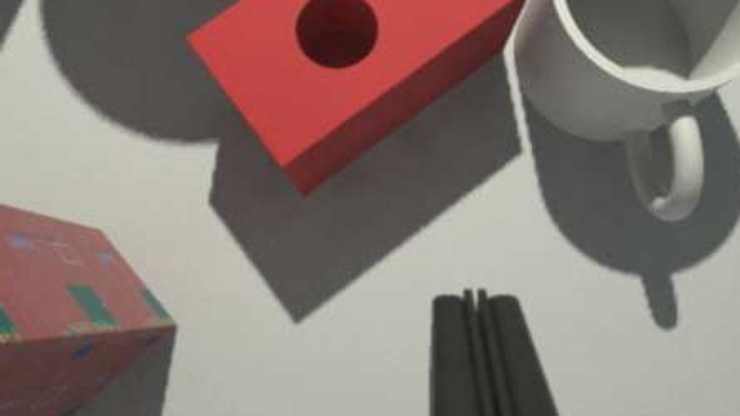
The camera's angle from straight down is 8 degrees.
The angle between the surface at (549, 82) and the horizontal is 90 degrees.
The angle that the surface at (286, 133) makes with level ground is 0 degrees.
